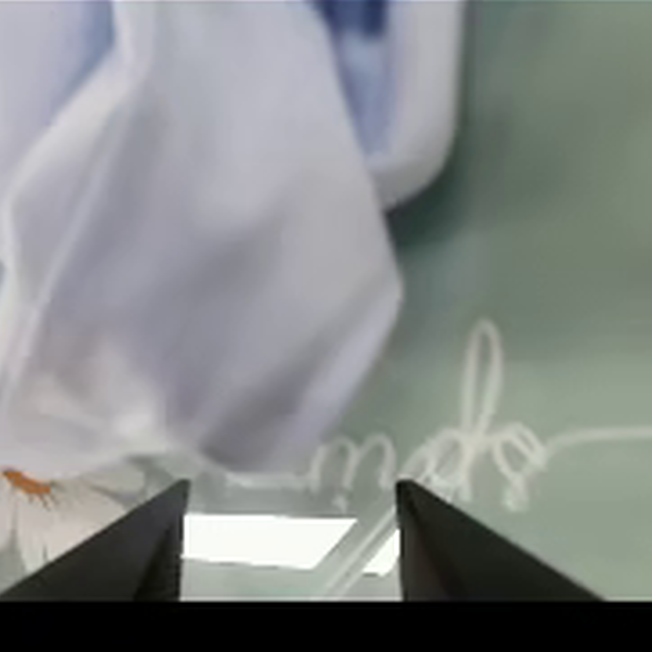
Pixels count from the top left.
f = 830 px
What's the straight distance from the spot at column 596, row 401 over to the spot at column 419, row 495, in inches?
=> Around 1.7 inches.
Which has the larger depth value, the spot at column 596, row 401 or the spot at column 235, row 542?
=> The spot at column 235, row 542.
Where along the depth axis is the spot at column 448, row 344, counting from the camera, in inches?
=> It's roughly 7.8 inches from the lens.
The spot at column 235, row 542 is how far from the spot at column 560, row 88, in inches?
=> About 6.7 inches.
